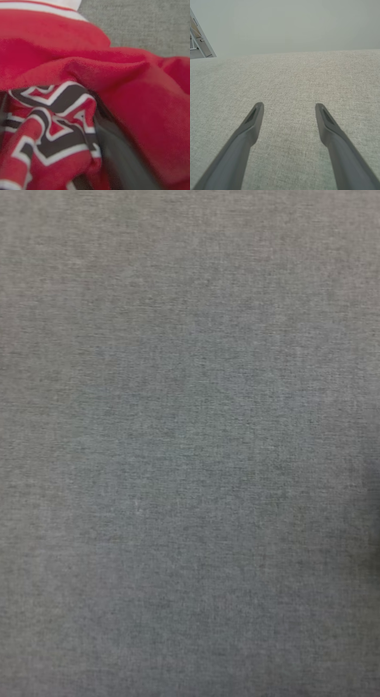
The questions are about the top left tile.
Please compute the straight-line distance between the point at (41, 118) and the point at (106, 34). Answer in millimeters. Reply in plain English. The vector from the point at (41, 118) to the point at (106, 34) has a length of 54 millimeters.
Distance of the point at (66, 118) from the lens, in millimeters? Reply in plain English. The point at (66, 118) is at a depth of 90 millimeters.
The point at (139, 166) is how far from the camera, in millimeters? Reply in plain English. The point at (139, 166) lies at roughly 72 millimeters from the camera.
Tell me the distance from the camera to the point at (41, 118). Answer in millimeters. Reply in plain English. The point at (41, 118) has a depth from the camera of 84 millimeters.
